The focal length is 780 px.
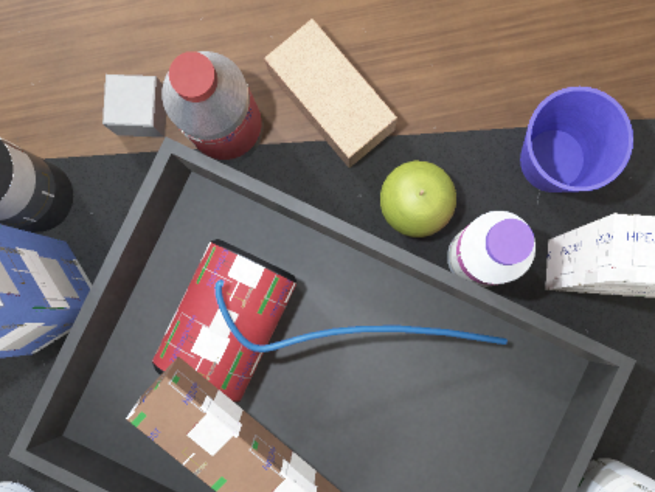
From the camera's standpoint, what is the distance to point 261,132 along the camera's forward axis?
650mm

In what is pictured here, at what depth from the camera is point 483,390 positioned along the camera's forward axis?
62.9 cm

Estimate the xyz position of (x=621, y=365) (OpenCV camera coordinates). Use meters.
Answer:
(0.212, 0.086, 0.557)

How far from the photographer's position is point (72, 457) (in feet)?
1.962

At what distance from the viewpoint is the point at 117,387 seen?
0.640 meters

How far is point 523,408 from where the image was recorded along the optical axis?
62.7 cm

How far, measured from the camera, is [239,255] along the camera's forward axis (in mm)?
573

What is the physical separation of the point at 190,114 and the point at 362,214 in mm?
175

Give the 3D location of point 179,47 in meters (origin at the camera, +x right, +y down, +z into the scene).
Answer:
(-0.125, -0.167, 0.670)

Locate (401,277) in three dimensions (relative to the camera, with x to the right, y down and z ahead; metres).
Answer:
(0.061, 0.026, 0.640)

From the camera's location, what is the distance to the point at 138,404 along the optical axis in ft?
1.751

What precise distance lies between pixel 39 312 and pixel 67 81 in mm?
235

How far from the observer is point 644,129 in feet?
2.124

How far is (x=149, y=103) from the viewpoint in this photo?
0.625 meters

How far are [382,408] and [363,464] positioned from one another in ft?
0.156
